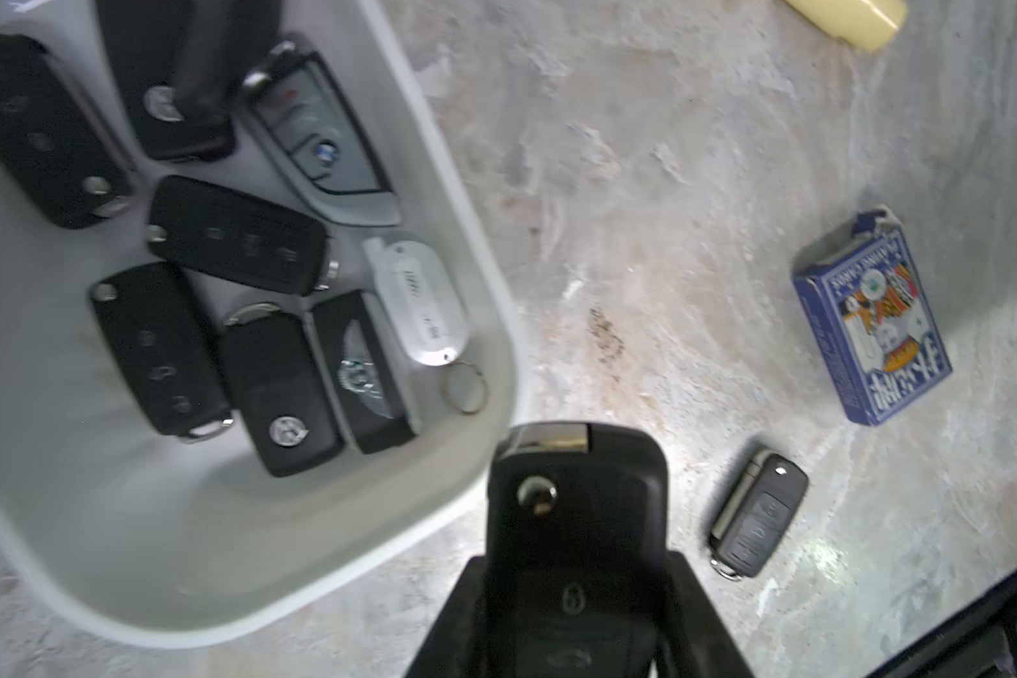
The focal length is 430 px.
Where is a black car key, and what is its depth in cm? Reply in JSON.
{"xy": [216, 231], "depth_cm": 17.6}
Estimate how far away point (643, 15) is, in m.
0.217
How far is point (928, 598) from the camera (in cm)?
27.7
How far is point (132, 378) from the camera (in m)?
0.171
